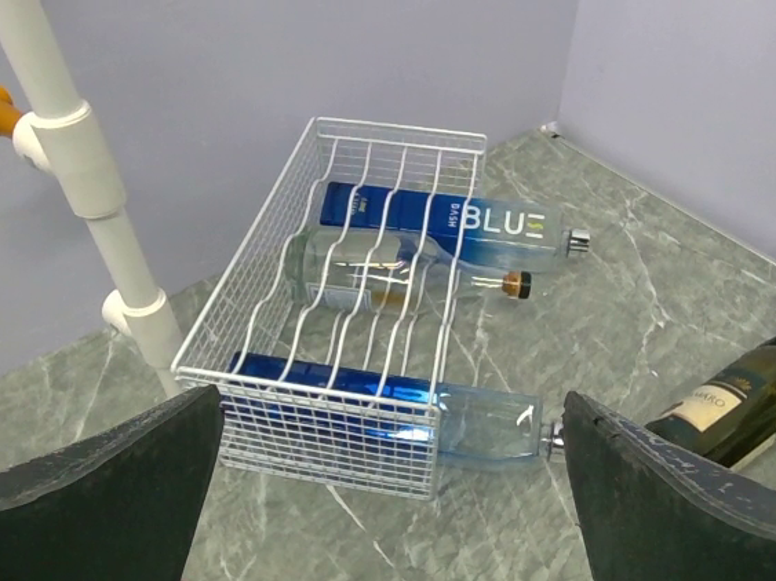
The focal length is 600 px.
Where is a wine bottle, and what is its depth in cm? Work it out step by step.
Pixel: (754, 399)
Edge pixels: (712, 377), (765, 449)
Apparent size = √((765 - 712)² + (449 - 377)²) = 89 px
Real size ≈ 7.5 cm
Distance = focal length · real size / apparent size = 600 · 7.5 / 89 = 50.6 cm
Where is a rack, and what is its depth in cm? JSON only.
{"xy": [305, 430], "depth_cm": 47.7}
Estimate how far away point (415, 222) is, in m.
0.653
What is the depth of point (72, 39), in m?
0.495
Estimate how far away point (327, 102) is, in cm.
68.7
